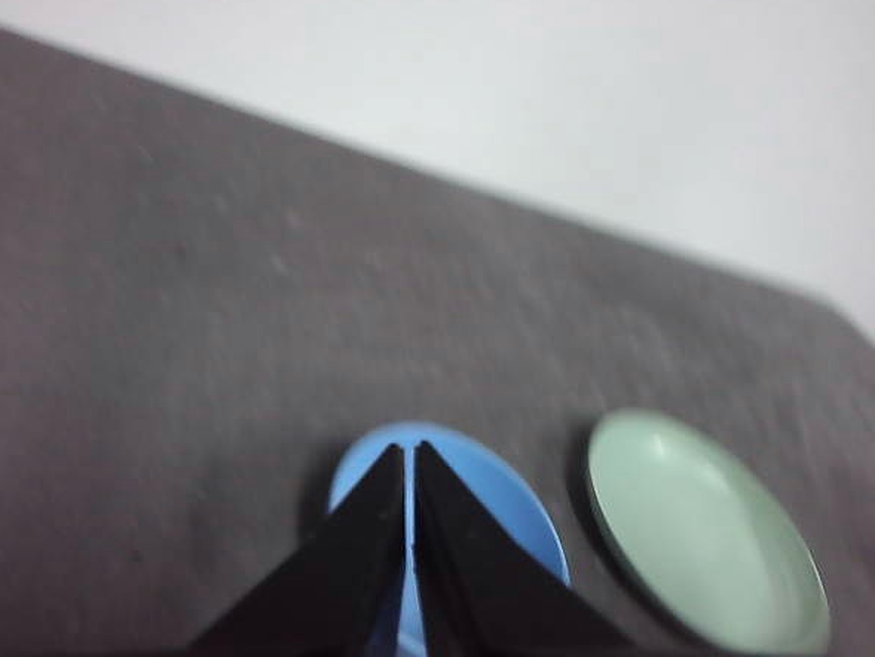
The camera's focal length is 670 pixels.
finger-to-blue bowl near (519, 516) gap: 29 centimeters
